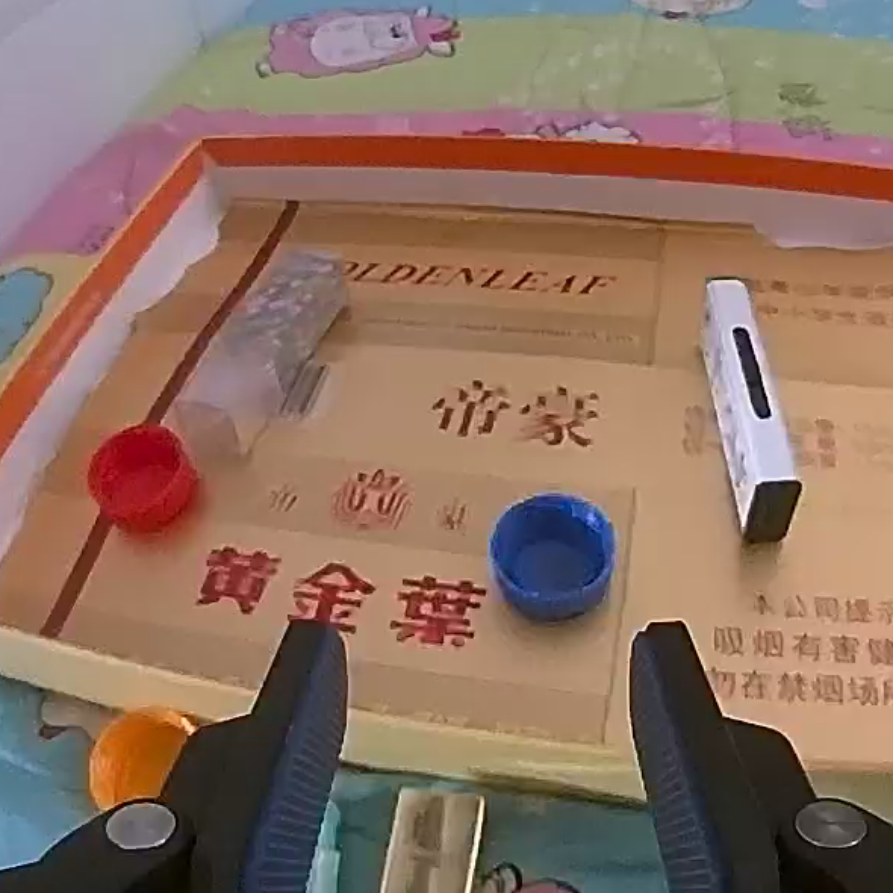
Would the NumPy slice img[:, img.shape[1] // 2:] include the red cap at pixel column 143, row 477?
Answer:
no
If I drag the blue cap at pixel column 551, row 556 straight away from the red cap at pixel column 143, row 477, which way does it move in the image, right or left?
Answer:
right
